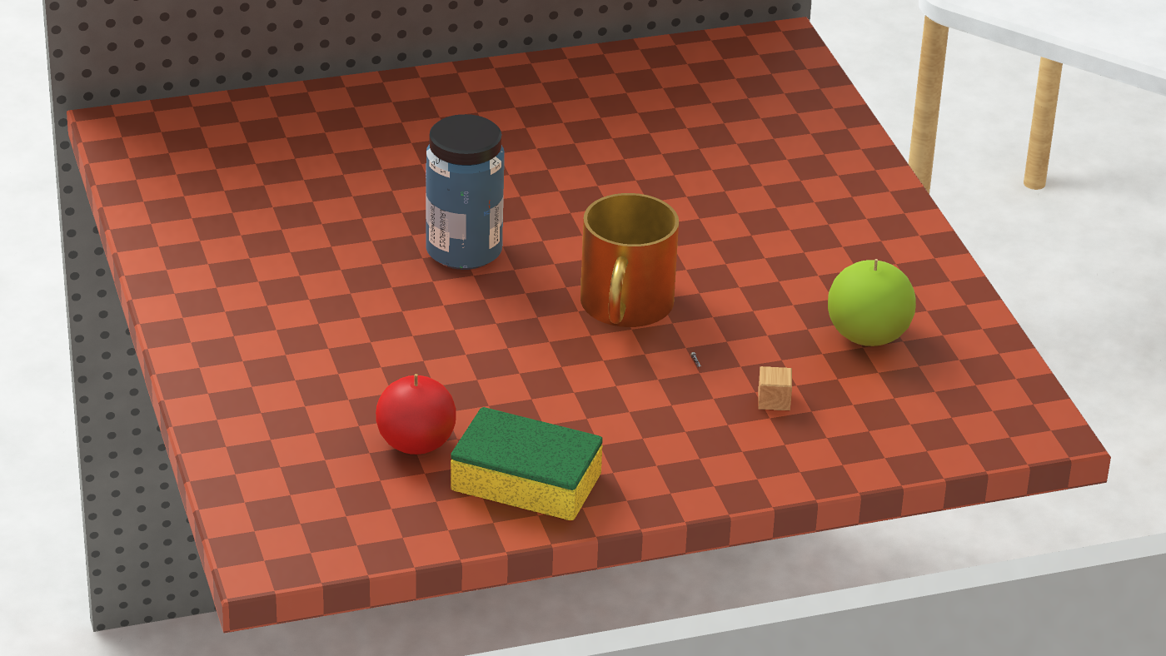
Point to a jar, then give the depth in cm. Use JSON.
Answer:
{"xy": [465, 191], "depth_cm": 265.3}

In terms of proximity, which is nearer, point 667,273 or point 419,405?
point 419,405

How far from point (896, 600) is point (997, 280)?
5.884ft

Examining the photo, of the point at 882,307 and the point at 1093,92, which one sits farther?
the point at 1093,92

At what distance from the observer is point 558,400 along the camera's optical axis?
2.56 m

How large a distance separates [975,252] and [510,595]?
0.87 m

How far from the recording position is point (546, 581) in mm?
3369

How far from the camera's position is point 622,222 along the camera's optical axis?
2676 millimetres

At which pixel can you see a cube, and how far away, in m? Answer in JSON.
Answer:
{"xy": [774, 388], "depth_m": 2.547}

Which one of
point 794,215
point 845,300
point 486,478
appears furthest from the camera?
point 794,215

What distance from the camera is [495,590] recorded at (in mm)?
3355

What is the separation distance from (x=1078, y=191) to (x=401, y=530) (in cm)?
179.9

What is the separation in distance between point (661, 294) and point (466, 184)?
187 mm

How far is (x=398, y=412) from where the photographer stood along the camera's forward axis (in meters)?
2.46

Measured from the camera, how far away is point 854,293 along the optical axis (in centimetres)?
259.8

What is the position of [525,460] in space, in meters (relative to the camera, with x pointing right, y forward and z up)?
(-0.044, 2.438, -0.102)

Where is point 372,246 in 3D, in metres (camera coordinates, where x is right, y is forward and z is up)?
(-0.181, 2.730, 0.070)

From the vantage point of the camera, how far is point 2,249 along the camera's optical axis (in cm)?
383.4

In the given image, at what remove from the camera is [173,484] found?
3200 millimetres
